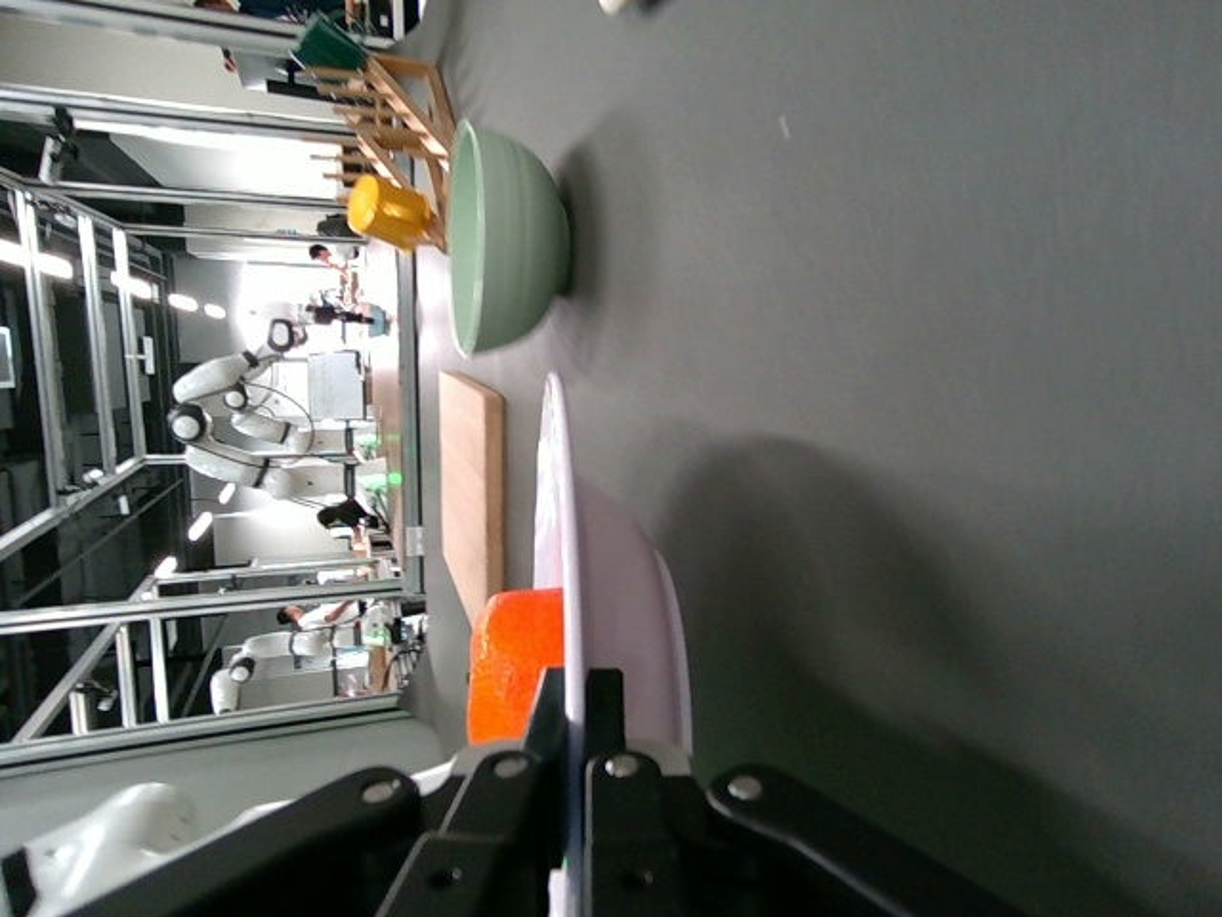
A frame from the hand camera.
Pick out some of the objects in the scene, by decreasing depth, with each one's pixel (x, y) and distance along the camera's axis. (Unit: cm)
wooden dish rack: [384, 119], 94.6 cm
wooden cutting board: [472, 449], 68.8 cm
green bowl: [508, 241], 38.8 cm
orange sponge: [516, 637], 19.6 cm

